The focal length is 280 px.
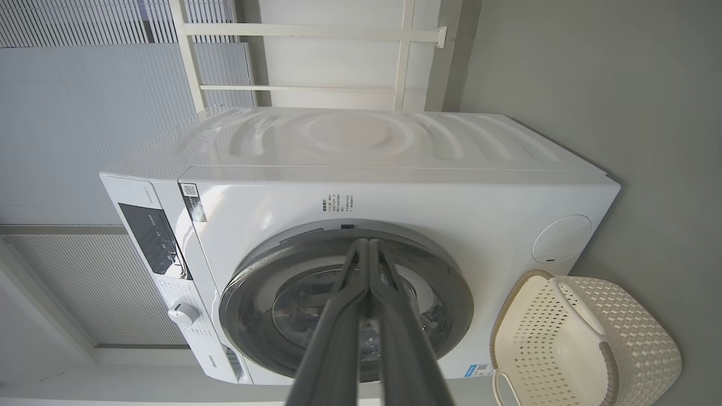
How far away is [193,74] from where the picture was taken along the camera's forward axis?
2.754 feet

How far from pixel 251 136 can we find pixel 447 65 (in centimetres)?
72.2

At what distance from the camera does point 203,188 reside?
0.368 meters

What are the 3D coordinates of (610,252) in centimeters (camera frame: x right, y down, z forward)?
(40.4, 8.0, 44.4)

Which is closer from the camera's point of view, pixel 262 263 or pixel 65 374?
pixel 262 263

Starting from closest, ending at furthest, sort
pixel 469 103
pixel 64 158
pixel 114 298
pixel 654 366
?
pixel 654 366 → pixel 469 103 → pixel 64 158 → pixel 114 298

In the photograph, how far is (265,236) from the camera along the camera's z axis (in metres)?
0.420

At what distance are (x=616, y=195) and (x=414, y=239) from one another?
336mm

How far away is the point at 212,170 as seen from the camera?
39.3cm

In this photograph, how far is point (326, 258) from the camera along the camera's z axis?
398mm

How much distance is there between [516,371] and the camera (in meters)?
0.543

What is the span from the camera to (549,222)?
1.423 feet

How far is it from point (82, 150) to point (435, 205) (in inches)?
55.44

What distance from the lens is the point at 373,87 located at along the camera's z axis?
40.58 inches

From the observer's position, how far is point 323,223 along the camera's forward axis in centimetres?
40.3

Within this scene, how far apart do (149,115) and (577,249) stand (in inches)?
53.09

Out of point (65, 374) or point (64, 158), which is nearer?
point (64, 158)

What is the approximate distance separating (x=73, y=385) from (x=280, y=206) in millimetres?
2086

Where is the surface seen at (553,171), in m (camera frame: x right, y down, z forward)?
(0.294, -0.050, 0.425)

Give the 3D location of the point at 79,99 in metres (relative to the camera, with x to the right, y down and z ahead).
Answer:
(-1.043, -0.383, 0.947)

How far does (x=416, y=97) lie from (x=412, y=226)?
79.9 cm

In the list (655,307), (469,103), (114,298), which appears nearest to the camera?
(655,307)
